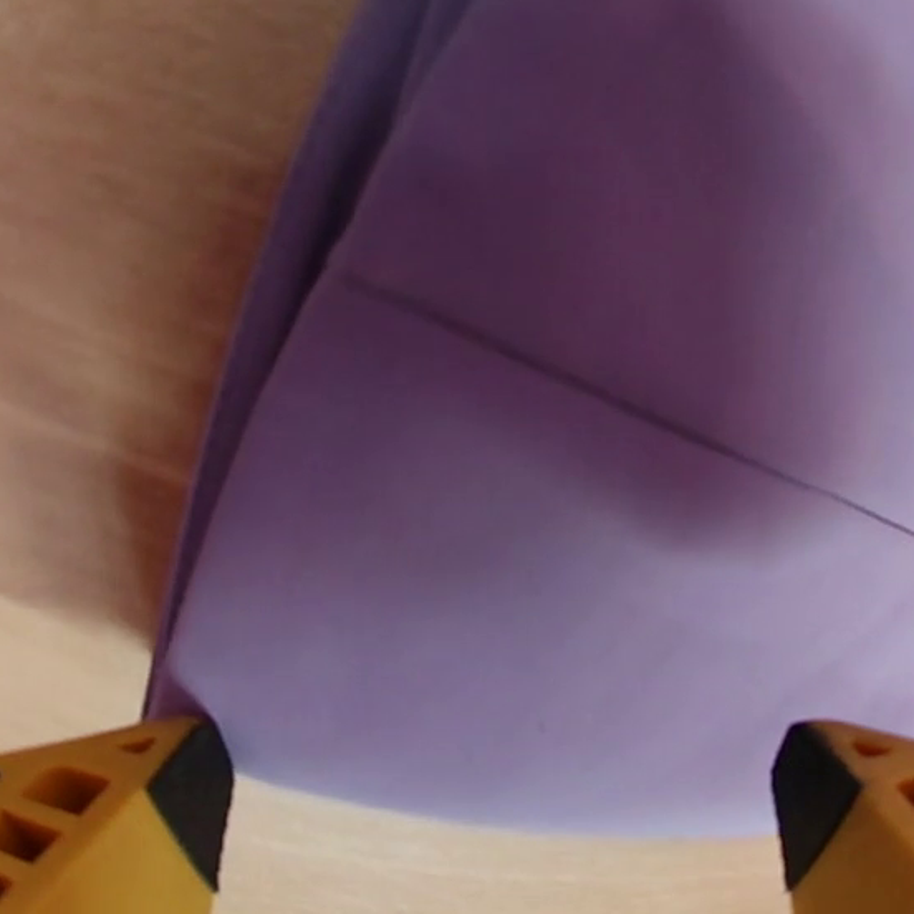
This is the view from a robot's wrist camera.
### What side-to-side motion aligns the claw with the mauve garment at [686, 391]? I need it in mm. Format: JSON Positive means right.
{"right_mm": 28}

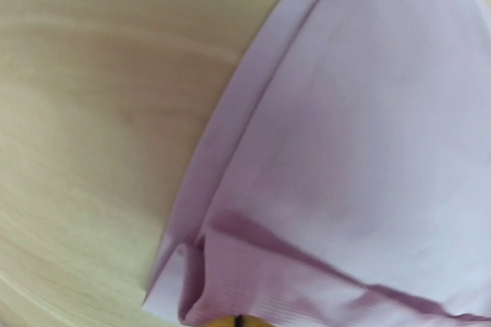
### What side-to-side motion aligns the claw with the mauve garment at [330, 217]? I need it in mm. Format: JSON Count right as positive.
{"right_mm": 44}

